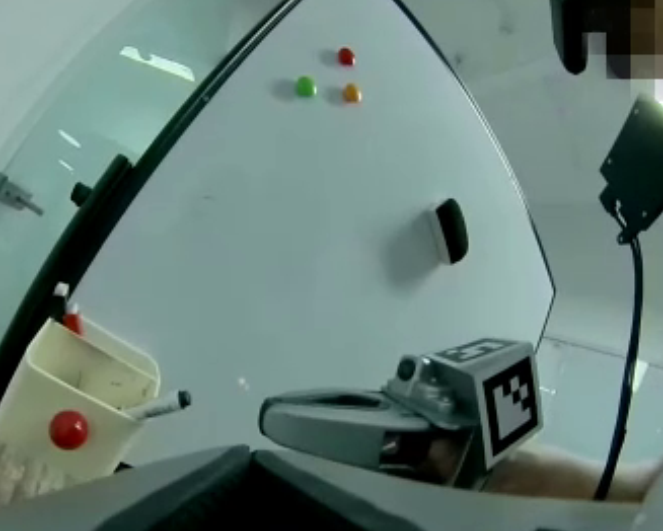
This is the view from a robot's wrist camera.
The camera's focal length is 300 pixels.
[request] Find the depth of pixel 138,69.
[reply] 918 mm, roughly.
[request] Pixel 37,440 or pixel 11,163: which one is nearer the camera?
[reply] Pixel 37,440 is closer to the camera.
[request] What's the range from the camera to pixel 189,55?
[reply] It's roughly 1168 mm from the lens.
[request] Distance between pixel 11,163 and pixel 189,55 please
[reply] ~949 mm
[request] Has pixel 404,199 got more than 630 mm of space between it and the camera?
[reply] No
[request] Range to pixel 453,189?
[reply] 580 mm, roughly.
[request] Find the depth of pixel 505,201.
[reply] I'd estimate 717 mm.
